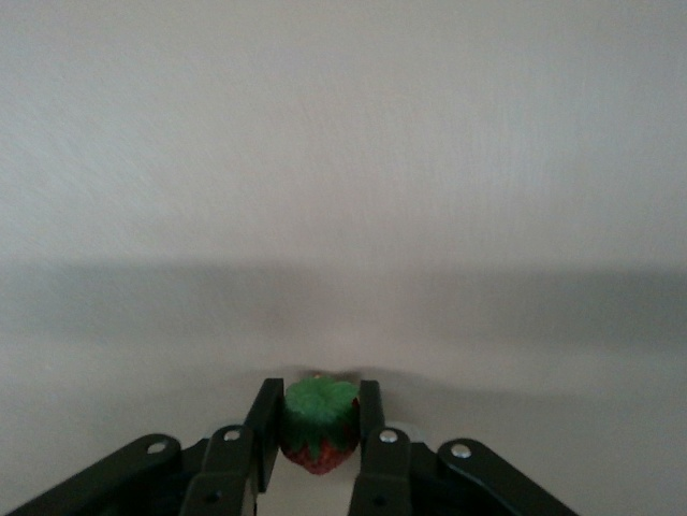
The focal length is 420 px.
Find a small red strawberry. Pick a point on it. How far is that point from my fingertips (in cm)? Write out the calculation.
Where the fingertips would meet: pixel (320, 420), depth ≈ 16.4 cm
Small red strawberry: pixel (320, 418), depth ≈ 13.6 cm
Forward = object depth - fingertip depth = 13.6 - 16.4 = -2.8 cm
Right of the fingertips ≈ 0.2 cm
Down from the fingertips ≈ -1.1 cm
Straight-line distance = √(forward² + right² + down²) = √((-2.8)² + 0.2² + (-1.1)²) = 3.0 cm
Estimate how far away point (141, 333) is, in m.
0.17
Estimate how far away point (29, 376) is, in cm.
17.3
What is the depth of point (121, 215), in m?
0.17
